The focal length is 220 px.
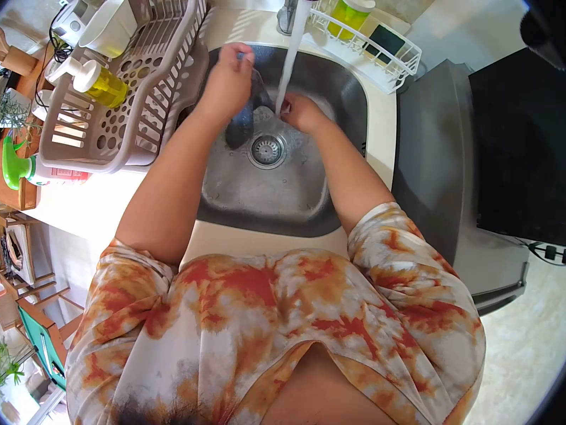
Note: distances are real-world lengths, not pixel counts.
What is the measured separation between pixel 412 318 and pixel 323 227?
0.37m

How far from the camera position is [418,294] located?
7.18 inches

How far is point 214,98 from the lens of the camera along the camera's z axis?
231 millimetres

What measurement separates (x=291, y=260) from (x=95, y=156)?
41.9cm

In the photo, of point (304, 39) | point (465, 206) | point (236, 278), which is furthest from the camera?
point (304, 39)

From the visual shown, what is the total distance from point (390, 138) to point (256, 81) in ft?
0.96

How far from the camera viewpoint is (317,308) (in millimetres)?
196

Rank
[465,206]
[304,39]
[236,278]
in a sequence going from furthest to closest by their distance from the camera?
[304,39] → [465,206] → [236,278]

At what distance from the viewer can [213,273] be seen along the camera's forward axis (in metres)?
0.20

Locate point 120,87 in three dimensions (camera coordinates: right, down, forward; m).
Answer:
(-0.309, -0.246, 0.280)

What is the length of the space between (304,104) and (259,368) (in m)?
0.44

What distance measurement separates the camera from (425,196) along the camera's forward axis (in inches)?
14.68

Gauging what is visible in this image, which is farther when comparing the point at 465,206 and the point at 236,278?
the point at 465,206

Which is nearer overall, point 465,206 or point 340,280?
point 340,280

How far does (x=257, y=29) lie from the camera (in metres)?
0.35

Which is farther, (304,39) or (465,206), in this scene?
(304,39)

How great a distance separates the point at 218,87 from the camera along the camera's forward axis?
229mm

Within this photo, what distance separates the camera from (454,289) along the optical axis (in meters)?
0.17

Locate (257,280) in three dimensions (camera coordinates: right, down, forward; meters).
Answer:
(-0.026, 0.071, 0.218)

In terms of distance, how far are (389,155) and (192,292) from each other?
0.42 metres

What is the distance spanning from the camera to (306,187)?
1.979ft

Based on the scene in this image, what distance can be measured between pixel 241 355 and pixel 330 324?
8.6cm

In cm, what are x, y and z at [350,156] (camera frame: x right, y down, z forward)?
(11.9, -9.8, 35.9)
